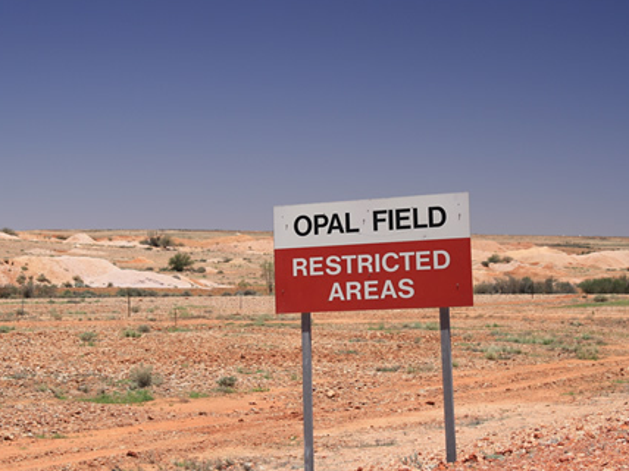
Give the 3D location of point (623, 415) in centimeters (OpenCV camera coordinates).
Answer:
(434, 254, 1132)

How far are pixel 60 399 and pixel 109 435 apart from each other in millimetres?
3454

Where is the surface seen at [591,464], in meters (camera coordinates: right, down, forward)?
(2.48, 2.06, 7.22)

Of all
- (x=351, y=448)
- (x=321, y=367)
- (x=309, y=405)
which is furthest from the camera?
(x=321, y=367)

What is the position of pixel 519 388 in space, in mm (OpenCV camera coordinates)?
(4716, 3523, 18384)

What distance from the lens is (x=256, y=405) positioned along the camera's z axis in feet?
55.4

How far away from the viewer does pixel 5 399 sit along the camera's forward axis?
53.1 feet

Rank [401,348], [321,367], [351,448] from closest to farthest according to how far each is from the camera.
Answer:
[351,448] → [321,367] → [401,348]

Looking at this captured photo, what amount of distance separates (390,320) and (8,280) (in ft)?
136

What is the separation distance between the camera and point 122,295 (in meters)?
59.2

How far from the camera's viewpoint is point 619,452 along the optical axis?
7664mm

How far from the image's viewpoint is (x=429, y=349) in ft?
85.0

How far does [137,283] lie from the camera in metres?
69.3

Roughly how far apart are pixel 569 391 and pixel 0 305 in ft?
121

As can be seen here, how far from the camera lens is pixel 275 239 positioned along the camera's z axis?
863cm

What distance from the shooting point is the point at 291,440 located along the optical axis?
1304 centimetres

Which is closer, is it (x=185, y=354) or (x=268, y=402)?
(x=268, y=402)

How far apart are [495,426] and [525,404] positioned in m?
3.12

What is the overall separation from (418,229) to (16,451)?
26.5 ft

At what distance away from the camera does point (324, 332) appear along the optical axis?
104 ft

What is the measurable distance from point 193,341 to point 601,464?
64.6ft

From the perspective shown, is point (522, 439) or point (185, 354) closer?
point (522, 439)

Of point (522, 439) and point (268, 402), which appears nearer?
point (522, 439)
